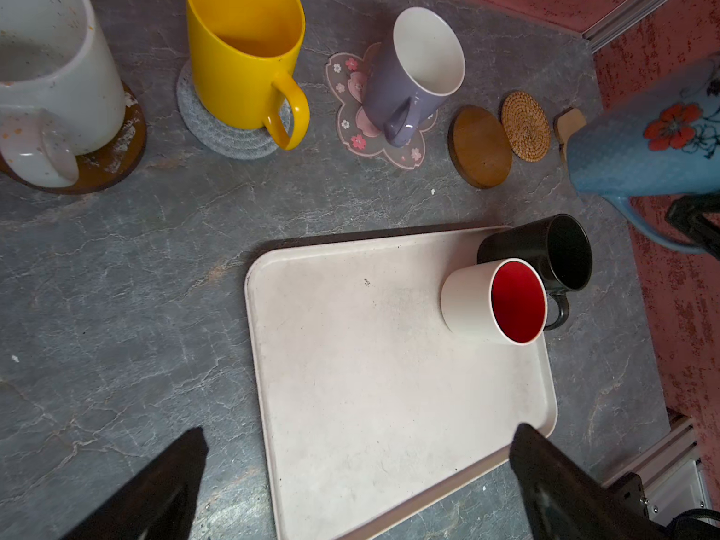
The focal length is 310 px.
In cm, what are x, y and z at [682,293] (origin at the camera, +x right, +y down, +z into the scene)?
(60.5, 4.0, 58.7)

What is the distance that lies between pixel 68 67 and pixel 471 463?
0.479 metres

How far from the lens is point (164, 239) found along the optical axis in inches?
10.60

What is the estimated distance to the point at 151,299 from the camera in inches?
10.24

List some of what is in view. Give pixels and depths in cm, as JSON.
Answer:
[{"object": "lavender mug", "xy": [408, 83], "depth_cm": 29.5}, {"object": "speckled white mug", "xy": [29, 83], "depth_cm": 15.8}, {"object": "bare brown disc", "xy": [480, 148], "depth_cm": 43.2}, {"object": "beige tray", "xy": [351, 374], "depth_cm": 32.3}, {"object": "rattan round", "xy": [526, 126], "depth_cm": 49.0}, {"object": "grey woven coaster", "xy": [206, 130], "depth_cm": 28.8}]

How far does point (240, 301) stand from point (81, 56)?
0.616 feet

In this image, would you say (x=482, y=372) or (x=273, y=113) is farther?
(x=482, y=372)

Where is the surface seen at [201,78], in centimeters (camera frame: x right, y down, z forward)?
(-12.7, -14.4, 24.6)

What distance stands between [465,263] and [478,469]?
23.2 cm

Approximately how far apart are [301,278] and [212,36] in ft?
0.630

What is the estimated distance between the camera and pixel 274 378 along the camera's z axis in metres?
0.291

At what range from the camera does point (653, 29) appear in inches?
22.64

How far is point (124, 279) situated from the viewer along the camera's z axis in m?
0.254

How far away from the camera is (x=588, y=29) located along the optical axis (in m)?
0.633

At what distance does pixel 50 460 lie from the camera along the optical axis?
0.733 ft

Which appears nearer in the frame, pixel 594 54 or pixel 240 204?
pixel 240 204

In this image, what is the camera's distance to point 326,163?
0.343m

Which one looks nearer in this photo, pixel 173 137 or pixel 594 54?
pixel 173 137
